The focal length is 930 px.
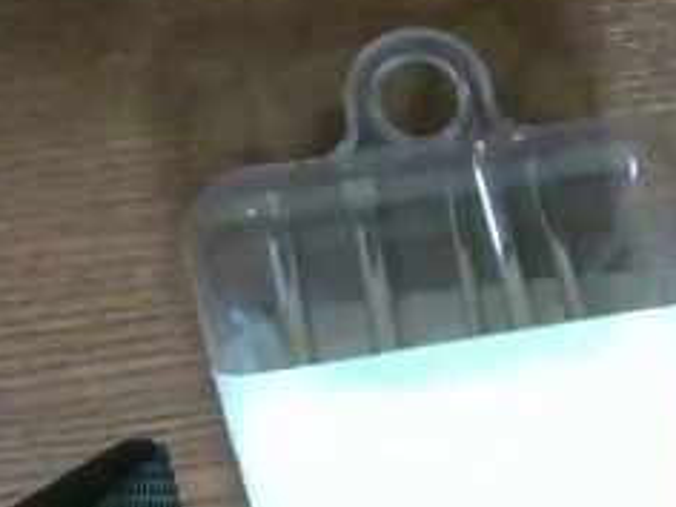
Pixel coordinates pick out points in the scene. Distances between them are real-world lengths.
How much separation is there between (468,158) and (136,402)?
0.075 m

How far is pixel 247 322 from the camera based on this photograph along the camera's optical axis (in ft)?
0.433

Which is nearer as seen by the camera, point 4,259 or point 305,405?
point 305,405

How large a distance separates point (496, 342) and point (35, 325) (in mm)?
82

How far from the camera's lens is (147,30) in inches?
6.10

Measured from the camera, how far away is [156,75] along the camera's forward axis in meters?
0.157

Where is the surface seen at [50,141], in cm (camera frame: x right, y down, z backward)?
(-4.4, -1.8, -16.1)

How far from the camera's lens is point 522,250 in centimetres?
12.4

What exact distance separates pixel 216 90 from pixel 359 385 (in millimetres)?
56

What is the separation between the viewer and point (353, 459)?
13.2 cm

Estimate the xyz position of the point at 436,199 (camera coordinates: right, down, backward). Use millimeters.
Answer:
(14, -7, -126)

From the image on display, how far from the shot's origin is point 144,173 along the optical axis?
0.527 feet

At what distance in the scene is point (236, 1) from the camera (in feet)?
0.498

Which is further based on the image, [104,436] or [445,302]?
[104,436]

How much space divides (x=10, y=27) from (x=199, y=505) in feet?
0.278

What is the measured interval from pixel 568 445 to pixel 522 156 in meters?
0.040

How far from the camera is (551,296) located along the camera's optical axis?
0.124 m

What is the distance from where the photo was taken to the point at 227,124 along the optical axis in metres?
0.157

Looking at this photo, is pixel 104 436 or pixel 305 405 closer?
pixel 305 405

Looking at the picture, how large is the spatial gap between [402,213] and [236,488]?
0.222 feet

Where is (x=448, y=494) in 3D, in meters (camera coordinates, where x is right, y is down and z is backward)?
(0.016, 0.033, -0.131)
